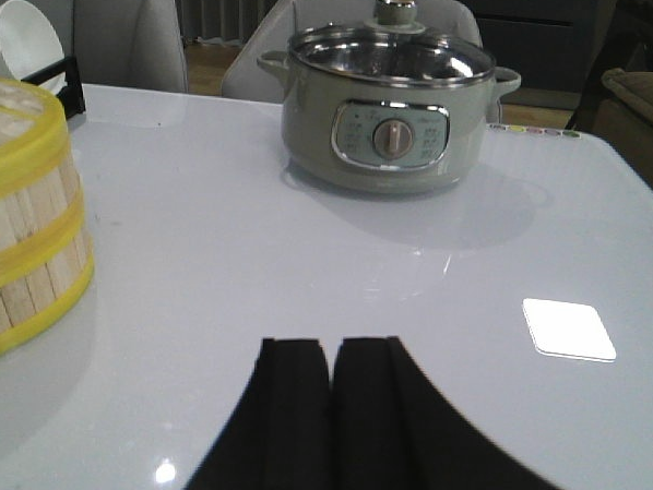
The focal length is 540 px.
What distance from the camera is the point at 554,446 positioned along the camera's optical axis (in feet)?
1.154

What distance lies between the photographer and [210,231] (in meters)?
0.535

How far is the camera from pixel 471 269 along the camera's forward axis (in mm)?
509

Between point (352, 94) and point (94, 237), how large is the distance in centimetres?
28.7

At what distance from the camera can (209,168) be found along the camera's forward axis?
0.655m

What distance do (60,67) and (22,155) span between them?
1.412 ft

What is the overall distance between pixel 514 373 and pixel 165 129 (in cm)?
56.3

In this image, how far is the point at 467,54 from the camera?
645 millimetres

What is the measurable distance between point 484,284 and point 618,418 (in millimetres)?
152

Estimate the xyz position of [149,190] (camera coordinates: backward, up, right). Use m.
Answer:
(-0.600, 0.061, -0.198)

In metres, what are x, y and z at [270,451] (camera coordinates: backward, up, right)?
(-0.080, -0.030, -0.008)

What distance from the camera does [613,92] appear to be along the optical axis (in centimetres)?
159.1

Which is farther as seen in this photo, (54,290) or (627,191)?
(627,191)

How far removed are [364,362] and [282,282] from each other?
36.6 cm

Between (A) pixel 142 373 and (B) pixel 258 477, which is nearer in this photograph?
(B) pixel 258 477

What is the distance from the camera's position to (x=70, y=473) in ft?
1.030

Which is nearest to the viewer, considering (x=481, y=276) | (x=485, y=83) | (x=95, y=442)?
(x=95, y=442)

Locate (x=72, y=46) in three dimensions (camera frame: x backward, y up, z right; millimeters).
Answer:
(-999, 370, -472)

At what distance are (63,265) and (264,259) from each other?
6.61 inches

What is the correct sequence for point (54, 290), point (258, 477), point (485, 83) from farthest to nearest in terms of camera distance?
point (485, 83), point (54, 290), point (258, 477)

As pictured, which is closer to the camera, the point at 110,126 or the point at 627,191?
the point at 627,191

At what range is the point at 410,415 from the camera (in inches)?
3.46

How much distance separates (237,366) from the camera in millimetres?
389
